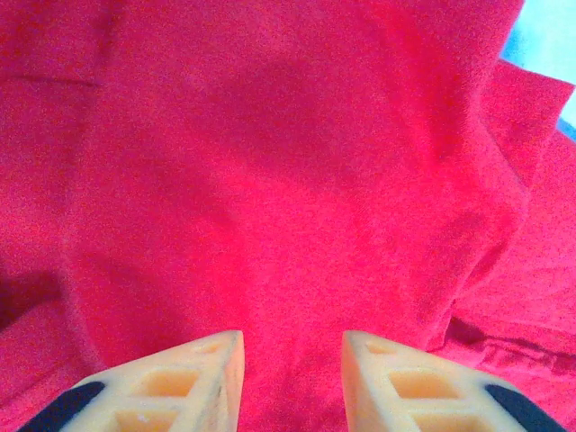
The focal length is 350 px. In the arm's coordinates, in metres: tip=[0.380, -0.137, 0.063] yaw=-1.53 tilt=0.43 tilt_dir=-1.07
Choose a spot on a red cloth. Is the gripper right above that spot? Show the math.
Red cloth: pixel (291, 173)
Spot straight below the gripper: (254, 267)
Gap right in the picture ≈ 0.012 m
Gap up in the picture ≈ 0.035 m
Picture right, in the arm's axes = (cos(yaw), sin(yaw)) = (cos(-1.53), sin(-1.53)) = (0.041, -0.999)
Picture up, in the arm's axes = (-sin(yaw), cos(yaw)) = (0.999, 0.041)
Move = gap right · picture right + gap up · picture up = 0.012 · (0.041, -0.999) + 0.035 · (0.999, 0.041) = (0.035, -0.011) m
Target = tip + move = (0.380, -0.137) + (0.035, -0.011) = (0.415, -0.148) m
Length of the move = √(0.035² + (-0.011)²) = 0.037 m
Lined up (within 0.02 m)? 0.037 ≥ 0.02, so no
